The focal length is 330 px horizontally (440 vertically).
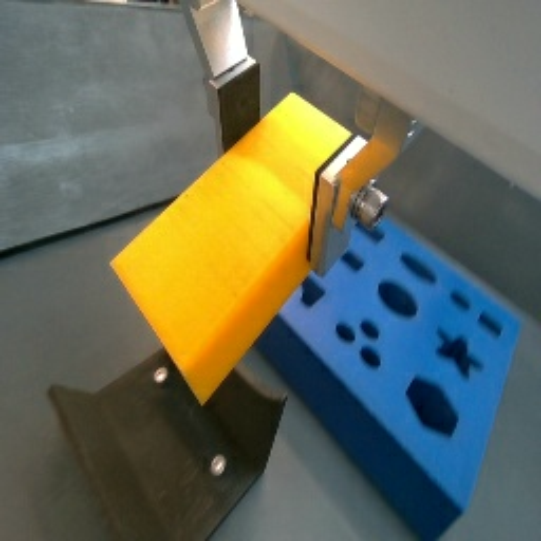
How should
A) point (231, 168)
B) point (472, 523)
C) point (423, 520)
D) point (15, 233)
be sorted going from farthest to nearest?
point (15, 233), point (472, 523), point (423, 520), point (231, 168)

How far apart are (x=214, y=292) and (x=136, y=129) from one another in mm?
378

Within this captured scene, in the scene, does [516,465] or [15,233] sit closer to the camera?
[516,465]

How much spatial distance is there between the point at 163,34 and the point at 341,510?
1.626 ft

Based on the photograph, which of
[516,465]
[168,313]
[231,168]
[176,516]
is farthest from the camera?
[516,465]

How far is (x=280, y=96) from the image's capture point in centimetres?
60.8

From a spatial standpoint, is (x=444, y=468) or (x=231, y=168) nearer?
(x=231, y=168)

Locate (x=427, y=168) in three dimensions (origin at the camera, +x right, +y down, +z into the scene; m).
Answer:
(0.260, -0.122, 0.520)

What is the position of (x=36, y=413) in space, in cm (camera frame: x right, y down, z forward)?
(-17.1, 8.1, 24.6)

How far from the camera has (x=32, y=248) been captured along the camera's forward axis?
1.133 feet

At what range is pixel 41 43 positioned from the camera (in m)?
0.37

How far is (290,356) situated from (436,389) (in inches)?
4.96

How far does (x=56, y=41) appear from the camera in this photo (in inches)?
15.05

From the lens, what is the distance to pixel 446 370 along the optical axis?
0.955ft

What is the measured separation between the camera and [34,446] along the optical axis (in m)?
0.23

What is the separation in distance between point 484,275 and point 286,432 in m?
0.39

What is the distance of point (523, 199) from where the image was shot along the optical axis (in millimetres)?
451

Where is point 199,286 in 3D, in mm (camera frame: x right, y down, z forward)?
(-22, 4, 111)

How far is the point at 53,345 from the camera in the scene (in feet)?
0.93

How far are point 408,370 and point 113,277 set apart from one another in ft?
0.97

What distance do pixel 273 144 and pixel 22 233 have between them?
0.32 m

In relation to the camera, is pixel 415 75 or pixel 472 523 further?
pixel 472 523

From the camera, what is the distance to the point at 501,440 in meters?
0.32
